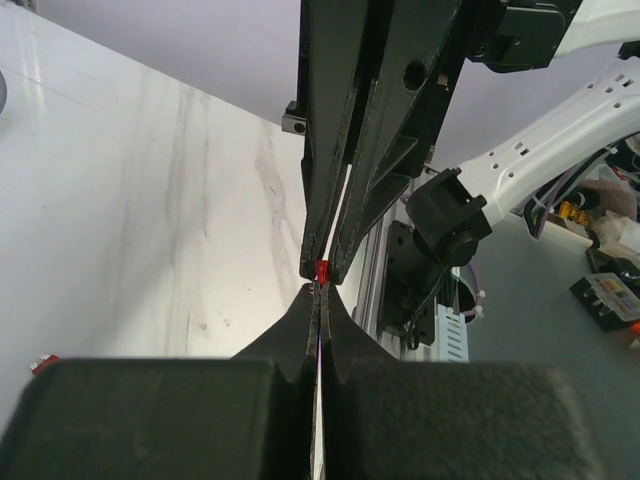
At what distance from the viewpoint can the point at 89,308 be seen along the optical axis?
34.3 cm

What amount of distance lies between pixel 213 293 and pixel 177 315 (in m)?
0.044

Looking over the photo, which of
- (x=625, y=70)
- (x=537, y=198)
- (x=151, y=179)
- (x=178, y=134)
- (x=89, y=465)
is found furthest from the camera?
(x=537, y=198)

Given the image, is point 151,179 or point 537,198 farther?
point 537,198

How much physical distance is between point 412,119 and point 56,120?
19.51 inches

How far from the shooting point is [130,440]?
0.031 m

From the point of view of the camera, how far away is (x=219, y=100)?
650 millimetres

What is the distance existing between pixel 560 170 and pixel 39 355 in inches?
19.44

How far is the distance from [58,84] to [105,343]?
40.5 centimetres

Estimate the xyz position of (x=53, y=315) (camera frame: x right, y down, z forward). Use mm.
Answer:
(-226, 63, 328)

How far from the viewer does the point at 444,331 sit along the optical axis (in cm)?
47.5

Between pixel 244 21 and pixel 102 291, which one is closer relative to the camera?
pixel 102 291

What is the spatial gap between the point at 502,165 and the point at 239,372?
418mm

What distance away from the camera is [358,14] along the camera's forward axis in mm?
130

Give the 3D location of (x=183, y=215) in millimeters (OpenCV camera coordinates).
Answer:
(-159, -30, 454)

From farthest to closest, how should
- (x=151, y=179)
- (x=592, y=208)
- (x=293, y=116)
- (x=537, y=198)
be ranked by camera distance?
(x=592, y=208), (x=537, y=198), (x=151, y=179), (x=293, y=116)

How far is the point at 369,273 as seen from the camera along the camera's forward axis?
0.503m

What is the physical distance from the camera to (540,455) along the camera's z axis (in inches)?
1.20

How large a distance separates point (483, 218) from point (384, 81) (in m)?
0.302

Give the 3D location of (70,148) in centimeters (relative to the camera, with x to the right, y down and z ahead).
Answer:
(-29.8, -11.1, 46.2)

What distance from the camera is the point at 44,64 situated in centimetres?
55.1

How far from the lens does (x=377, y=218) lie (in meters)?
0.176

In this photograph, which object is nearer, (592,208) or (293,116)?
(293,116)
